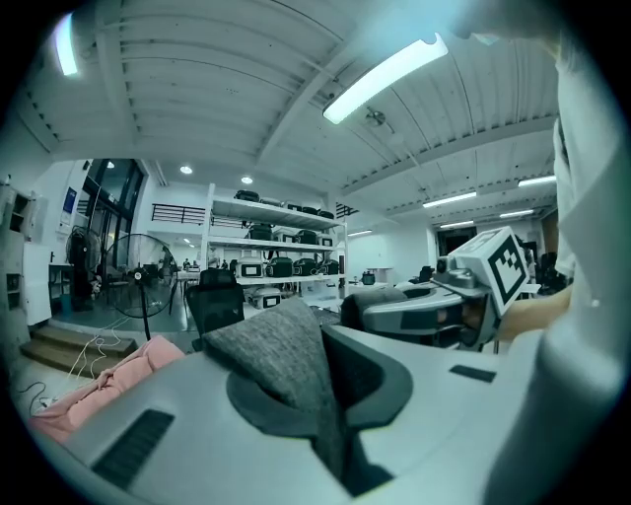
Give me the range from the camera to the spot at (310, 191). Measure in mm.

Somewhere near 2959 mm.

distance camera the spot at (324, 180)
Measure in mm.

2946 mm, roughly.

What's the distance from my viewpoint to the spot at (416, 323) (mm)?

120 mm or so.

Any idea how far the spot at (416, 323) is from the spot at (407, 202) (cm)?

It comes to 478.1 cm.

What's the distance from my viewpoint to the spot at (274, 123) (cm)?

Around 149.1 cm.

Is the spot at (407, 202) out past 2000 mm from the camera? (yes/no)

yes

